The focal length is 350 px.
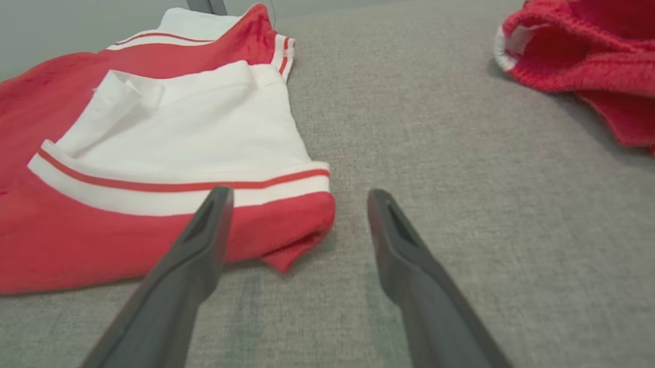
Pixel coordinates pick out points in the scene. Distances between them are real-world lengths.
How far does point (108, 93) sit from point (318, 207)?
13.9cm

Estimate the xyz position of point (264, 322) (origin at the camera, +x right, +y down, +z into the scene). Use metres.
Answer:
(-0.022, 0.049, 0.120)

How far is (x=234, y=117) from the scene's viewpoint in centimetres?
19.4

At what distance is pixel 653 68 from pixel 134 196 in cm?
21.3

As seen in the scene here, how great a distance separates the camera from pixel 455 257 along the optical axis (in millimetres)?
129

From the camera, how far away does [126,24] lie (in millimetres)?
600

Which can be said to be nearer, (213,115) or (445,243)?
(445,243)

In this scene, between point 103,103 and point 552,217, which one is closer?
point 552,217

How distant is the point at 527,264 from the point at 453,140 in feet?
0.218

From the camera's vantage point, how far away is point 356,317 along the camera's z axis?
11.9 centimetres

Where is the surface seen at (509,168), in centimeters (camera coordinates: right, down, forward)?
(7.9, -0.7, 15.4)

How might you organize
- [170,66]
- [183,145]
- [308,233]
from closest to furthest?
[308,233]
[183,145]
[170,66]

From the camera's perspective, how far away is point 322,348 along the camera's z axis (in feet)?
0.372

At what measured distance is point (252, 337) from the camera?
0.118m

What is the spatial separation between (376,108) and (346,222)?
0.078 m

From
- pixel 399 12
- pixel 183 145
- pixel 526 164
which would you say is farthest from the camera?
pixel 399 12

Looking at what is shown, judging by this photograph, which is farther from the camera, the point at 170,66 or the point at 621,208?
the point at 170,66

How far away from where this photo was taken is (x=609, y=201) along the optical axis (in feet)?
0.457

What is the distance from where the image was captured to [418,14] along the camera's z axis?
0.288 meters

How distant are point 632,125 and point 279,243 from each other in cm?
15.6

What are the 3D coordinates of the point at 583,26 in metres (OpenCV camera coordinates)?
(0.121, -0.075, 0.165)

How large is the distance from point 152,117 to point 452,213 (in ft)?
0.543

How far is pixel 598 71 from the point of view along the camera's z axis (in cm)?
15.7
